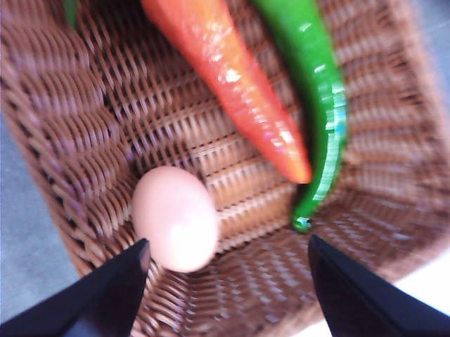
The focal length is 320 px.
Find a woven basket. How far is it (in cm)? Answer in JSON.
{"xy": [84, 126], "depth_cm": 16.2}
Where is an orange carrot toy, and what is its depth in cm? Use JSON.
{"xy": [239, 91], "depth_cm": 17.2}
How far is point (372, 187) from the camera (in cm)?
20.9
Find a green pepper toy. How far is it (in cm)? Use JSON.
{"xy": [320, 112], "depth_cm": 18.6}
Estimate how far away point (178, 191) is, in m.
0.17
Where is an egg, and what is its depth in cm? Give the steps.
Pixel: (174, 217)
Opposite edges: (144, 175), (207, 262)
Size in the image = sqrt((207 - 144)^2 + (262 - 175)^2) = 107 px
Physical size ≈ 5.7 cm
Distance from the camera = focal length * physical size / size in the image = 320 * 5.7 / 107 = 17.0 cm
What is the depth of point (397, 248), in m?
0.17
